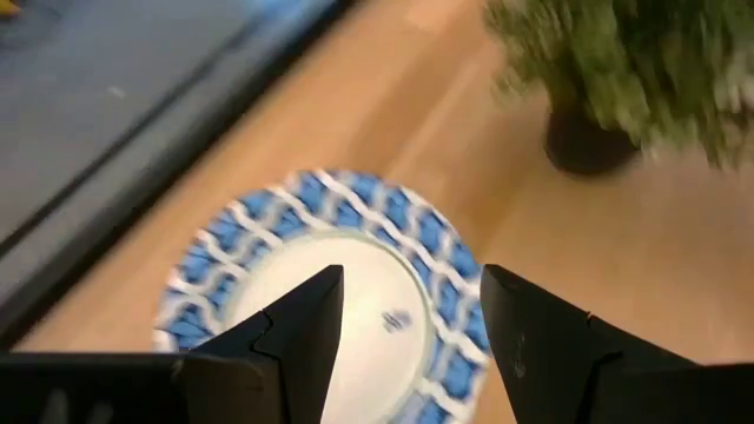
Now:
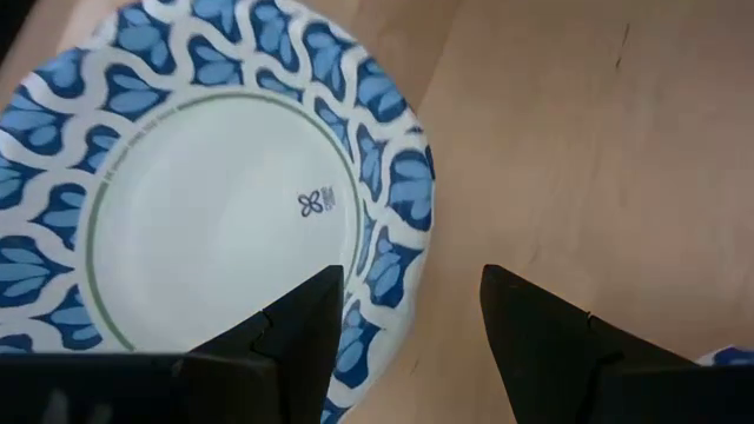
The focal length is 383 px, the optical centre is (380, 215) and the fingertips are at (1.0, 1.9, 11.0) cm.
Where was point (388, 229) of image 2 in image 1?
[463, 351]
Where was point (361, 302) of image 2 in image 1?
[436, 397]
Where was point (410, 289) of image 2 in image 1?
[476, 392]
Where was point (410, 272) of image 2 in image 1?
[477, 380]
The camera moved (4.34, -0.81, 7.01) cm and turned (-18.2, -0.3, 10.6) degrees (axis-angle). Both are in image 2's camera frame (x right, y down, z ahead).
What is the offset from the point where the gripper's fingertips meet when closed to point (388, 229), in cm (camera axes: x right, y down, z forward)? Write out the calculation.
In image 1: (463, 351)
Lens distortion: small
Without the rotation = (463, 351) rotated by (18.2, 0.3, -10.6) degrees = (472, 208)
Shift in x = 472 − 388 = 84 px
Pixels from centre = 472 − 380 = 92 px
Depth = (focal length × move right − pixels from centre × move ahead) / shift = (383 × 4.34 − 92 × 7.01) / 84 = (1662.22 − 644.92) / 84 = 1017.3 / 84 = 12.1 cm
Right of the camera = (x − centre x) × depth / focal length = (388 − 380) × 12.1 / 383 = 0.3 cm
Down from the camera = (y − centre y) × depth / focal length = (229 − 215) × 12.1 / 383 = 0.4 cm
From the fingertips = (right, down, depth) − fingertips = (0.3, 0.4, 12.1) − (1.0, 1.9, 11.0) = (-0.7, -1.5, 1.1) cm
Between the fingers? no
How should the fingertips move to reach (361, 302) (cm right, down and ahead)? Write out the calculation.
In image 1: (436, 397)
Lens distortion: small
Without the rotation = (436, 397) rotated by (18.2, 0.3, -10.6) degrees = (452, 252)
Shift in x = 452 − 361 = 91 px
Pixels from centre = 452 − 380 = 72 px
Depth = (focal length × move right − pixels from centre × move ahead) / shift = (383 × 4.34 − 72 × 7.01) / 91 = (1662.22 − 504.72) / 91 = 1157.5 / 91 = 12.7 cm
Right of the camera = (x − centre x) × depth / focal length = (361 − 380) × 12.7 / 383 = -0.6 cm
Down from the camera = (y − centre y) × depth / focal length = (302 − 215) × 12.7 / 383 = 2.9 cm
From the fingertips = (right, down, depth) − fingertips = (-0.6, 2.9, 12.7) − (1.0, 1.9, 11.0) = (-1.6, 1.0, 1.7) cm
Between the fingers? maybe
